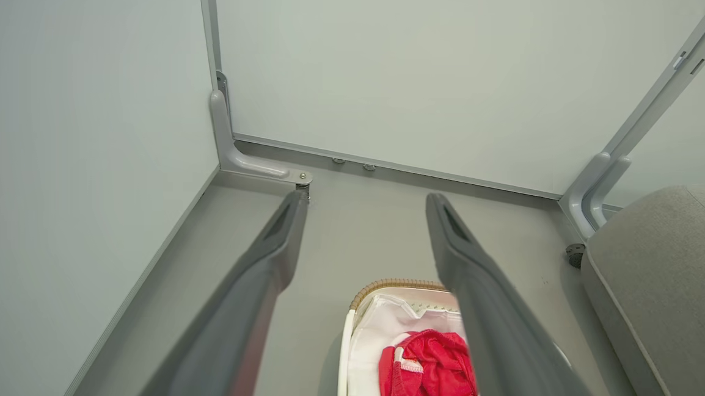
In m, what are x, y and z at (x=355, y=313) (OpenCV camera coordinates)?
(0.004, 0.159, 0.415)

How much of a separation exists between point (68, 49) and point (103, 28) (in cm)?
5.1

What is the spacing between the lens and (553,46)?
58.3cm

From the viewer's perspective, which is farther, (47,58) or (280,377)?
(280,377)

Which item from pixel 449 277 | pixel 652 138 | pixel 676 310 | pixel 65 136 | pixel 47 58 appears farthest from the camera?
pixel 652 138

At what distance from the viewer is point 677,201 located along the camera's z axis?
1.605ft

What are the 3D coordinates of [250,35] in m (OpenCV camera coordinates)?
(-0.213, -0.342, 0.608)

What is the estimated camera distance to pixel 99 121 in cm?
32.5

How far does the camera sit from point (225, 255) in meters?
0.615

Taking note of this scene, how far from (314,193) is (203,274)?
1.044 ft

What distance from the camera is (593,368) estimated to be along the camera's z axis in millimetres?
566

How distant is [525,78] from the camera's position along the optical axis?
629 millimetres

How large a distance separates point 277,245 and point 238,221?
64.8 centimetres

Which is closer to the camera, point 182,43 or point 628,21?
point 182,43

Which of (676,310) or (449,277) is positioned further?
(676,310)

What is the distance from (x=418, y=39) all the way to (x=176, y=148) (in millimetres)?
501

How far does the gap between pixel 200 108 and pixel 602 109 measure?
87.6 cm

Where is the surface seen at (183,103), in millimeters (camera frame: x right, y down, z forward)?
(-277, -156, 484)

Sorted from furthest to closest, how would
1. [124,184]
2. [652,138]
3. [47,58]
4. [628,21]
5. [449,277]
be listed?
[652,138]
[628,21]
[124,184]
[47,58]
[449,277]

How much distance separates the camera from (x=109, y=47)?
0.312 metres

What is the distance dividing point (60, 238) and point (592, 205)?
1.118m

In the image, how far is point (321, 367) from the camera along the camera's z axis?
1.634ft

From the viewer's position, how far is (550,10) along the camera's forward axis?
0.539m
